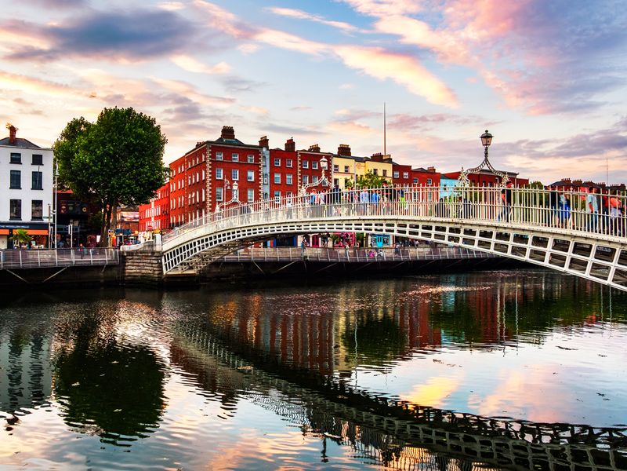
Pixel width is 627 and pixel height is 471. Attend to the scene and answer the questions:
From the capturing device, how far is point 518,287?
133 feet

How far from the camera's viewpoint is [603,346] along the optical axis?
19359 millimetres

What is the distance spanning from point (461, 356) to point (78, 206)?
204 ft

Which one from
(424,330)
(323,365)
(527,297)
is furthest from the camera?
(527,297)

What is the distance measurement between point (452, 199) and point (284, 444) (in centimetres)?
1143

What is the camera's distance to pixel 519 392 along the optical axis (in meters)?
14.2

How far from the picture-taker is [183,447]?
35.4 feet

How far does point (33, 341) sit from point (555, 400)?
715 inches

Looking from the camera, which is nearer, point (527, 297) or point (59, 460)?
point (59, 460)

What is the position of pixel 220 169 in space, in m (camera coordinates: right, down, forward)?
(-10.45, -7.45, 60.66)

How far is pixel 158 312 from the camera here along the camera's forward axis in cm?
2819

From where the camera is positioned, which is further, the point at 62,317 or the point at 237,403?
the point at 62,317

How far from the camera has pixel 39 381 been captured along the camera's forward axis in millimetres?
15328

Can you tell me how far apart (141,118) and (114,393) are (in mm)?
39343

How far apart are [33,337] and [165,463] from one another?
46.0ft

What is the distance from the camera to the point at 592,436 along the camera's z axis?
11320 millimetres

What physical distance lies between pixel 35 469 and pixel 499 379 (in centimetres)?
1175

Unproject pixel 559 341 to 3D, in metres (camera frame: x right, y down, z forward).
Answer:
(9.37, 4.02, 20.56)

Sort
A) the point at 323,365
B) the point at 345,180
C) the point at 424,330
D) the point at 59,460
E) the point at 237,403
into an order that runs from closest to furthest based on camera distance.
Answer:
1. the point at 59,460
2. the point at 237,403
3. the point at 323,365
4. the point at 424,330
5. the point at 345,180

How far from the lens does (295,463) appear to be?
32.9 ft

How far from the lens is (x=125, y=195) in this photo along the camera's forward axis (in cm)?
4781

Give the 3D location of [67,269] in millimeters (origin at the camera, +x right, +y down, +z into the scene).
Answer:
(-17130, 2369, 37469)

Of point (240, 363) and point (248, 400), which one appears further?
point (240, 363)
